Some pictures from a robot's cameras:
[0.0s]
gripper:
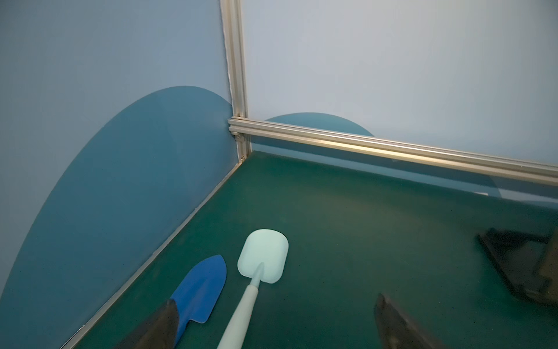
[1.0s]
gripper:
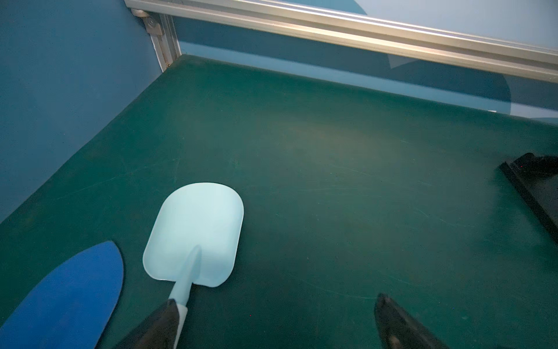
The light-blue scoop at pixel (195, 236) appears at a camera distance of 15.8 centimeters.
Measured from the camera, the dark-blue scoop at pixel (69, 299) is 13.4 centimeters away.
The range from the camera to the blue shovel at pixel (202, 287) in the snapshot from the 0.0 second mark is 27.2 centimeters.
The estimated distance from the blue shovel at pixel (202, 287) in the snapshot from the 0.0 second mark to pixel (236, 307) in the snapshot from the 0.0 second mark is 5.5 centimeters.
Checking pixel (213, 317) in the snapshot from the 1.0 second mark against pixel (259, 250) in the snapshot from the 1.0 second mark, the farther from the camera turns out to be pixel (259, 250) in the snapshot from the 1.0 second mark.
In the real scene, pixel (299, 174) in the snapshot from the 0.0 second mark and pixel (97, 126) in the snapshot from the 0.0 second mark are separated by 39.0 centimeters, point to point.
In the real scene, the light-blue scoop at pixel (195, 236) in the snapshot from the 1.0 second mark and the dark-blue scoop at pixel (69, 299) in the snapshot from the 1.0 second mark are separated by 8.9 centimeters, point to point.
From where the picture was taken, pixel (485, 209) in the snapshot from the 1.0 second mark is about 22.7 centimeters away.
